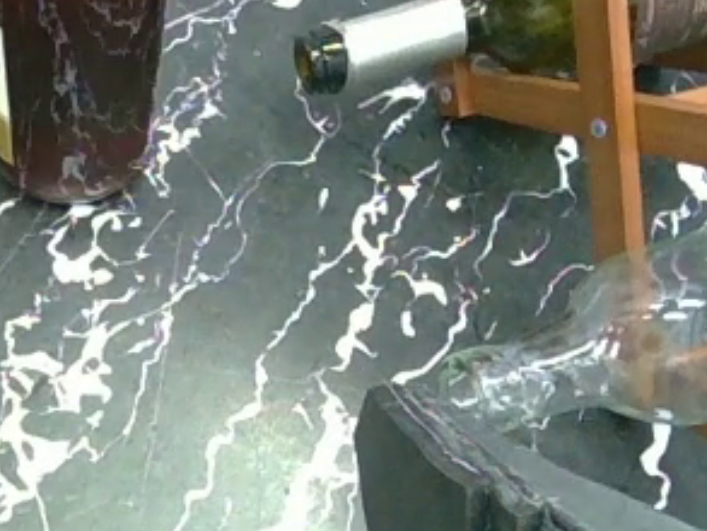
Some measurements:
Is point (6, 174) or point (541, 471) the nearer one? point (541, 471)
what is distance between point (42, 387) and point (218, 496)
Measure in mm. 81mm
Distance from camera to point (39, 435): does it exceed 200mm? yep
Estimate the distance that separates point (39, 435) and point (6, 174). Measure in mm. 121mm
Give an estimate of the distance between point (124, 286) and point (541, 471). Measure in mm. 338mm
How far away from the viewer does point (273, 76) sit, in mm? 505mm
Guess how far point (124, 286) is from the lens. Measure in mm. 429mm
